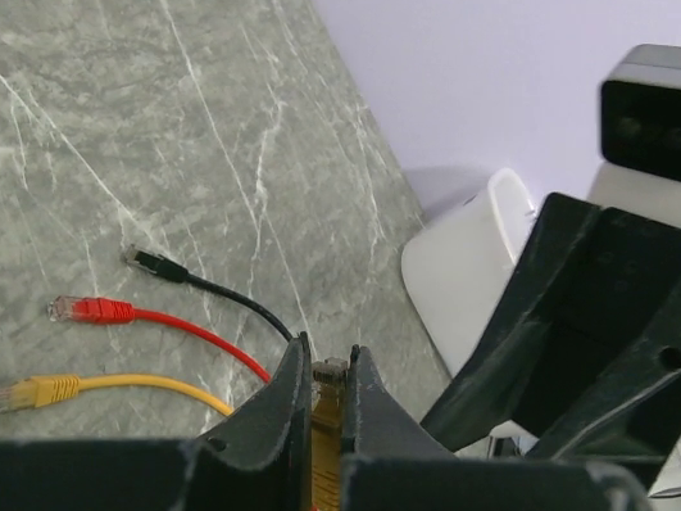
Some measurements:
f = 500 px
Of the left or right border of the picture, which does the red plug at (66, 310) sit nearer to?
Left
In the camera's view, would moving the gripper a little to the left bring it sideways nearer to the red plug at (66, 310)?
Yes
